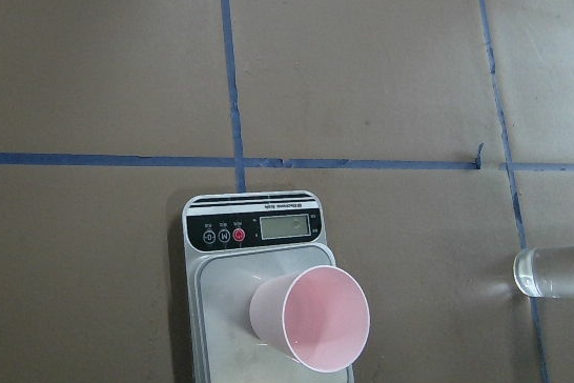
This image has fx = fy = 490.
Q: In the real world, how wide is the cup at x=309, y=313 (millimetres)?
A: Roughly 93 mm.
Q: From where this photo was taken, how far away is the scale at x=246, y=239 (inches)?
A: Roughly 18.2 in.
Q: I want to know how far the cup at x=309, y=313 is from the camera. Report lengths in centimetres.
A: Roughly 43.0 cm.
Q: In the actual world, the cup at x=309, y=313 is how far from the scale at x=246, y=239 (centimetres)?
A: Roughly 8.7 cm.
